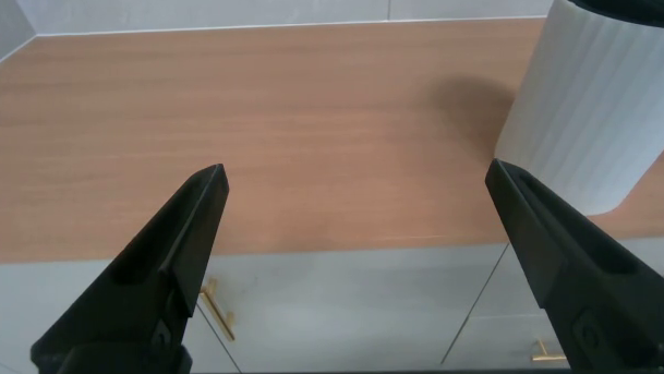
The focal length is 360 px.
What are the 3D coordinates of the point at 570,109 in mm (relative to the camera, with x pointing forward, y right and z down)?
(312, 217, -70)

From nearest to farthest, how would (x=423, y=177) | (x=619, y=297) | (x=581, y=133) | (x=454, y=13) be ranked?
(x=619, y=297) < (x=581, y=133) < (x=423, y=177) < (x=454, y=13)

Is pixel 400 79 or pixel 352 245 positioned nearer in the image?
pixel 352 245

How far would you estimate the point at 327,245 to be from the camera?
0.342 m

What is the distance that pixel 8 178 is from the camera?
41.4cm

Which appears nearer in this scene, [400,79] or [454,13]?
[400,79]

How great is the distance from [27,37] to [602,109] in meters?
1.024

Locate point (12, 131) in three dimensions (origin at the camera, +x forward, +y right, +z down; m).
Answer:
(0.482, -0.450, -0.079)

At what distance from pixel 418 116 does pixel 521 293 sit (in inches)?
11.67

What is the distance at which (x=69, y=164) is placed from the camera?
0.429m

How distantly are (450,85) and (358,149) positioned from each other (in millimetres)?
231

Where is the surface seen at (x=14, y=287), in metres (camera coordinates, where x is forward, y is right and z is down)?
(0.396, -0.369, 0.116)

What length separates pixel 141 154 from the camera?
0.441m

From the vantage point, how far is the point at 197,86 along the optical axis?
0.560 m

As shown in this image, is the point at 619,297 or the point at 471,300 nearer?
the point at 619,297

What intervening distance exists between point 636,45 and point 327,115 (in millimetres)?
338

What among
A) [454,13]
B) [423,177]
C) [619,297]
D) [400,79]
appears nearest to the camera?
[619,297]

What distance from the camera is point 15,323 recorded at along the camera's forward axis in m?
0.475

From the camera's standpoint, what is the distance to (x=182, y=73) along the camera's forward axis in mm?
594

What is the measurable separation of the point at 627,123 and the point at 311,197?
11.72 inches

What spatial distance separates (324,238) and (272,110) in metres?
0.241

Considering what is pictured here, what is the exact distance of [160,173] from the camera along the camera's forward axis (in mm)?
414

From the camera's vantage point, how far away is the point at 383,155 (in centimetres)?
43.6
